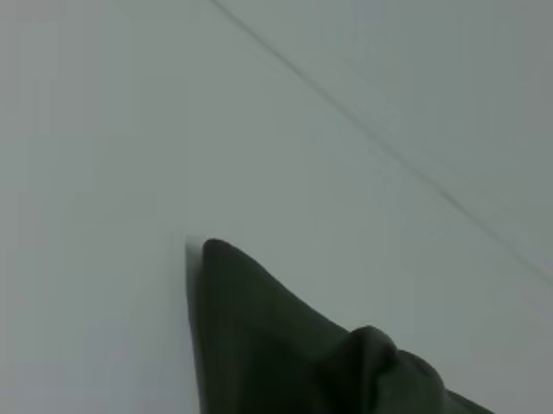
At what distance from the camera does the spot at pixel 392,36 appear, in centimeters?
Answer: The camera's distance to the spot at pixel 392,36 comes out to 46.0 centimetres.
Give the depth of the spot at pixel 249,278 relative to the camera. [centimeters]
Answer: From the lens, the spot at pixel 249,278 is about 28.9 centimetres away.
Is the spot at pixel 504,178 further away from the camera than the spot at pixel 326,379? (yes/no)
Answer: Yes
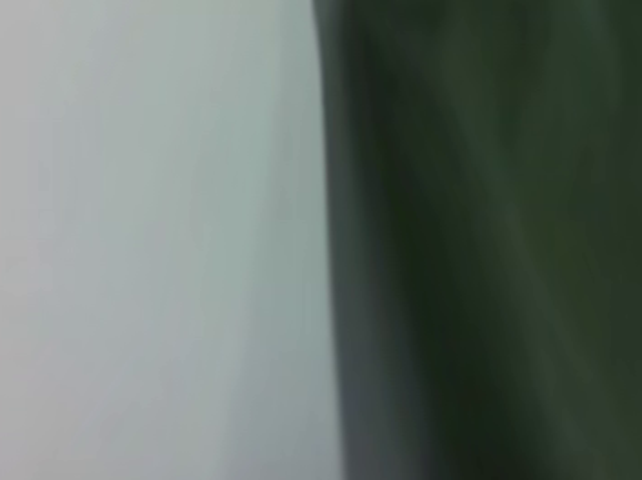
At what distance from the camera does the spot at pixel 117,51 appear, in centimeters?
Answer: The camera's distance to the spot at pixel 117,51 comes out to 17.8 centimetres.
Give the depth of the spot at pixel 190,219 relative to the camera. [centimeters]
Answer: From the lens, the spot at pixel 190,219 is about 18.4 centimetres away.
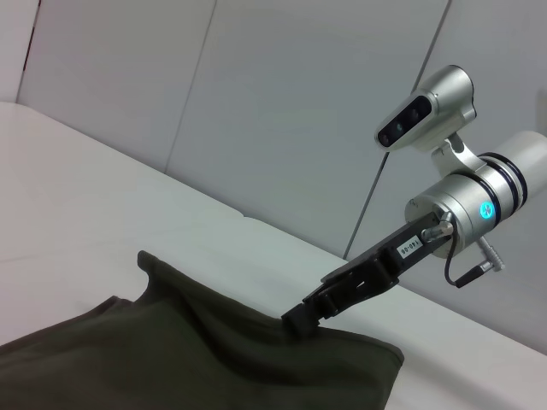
At what distance from the camera does the spot at pixel 59,281 appear, in centimeters?
Answer: The camera's distance to the spot at pixel 59,281 comes out to 46.0 centimetres.
Give the depth of the spot at pixel 148,203 relative to the camera. [centimeters]
Answer: From the lens, the spot at pixel 148,203 is about 75.6 centimetres away.
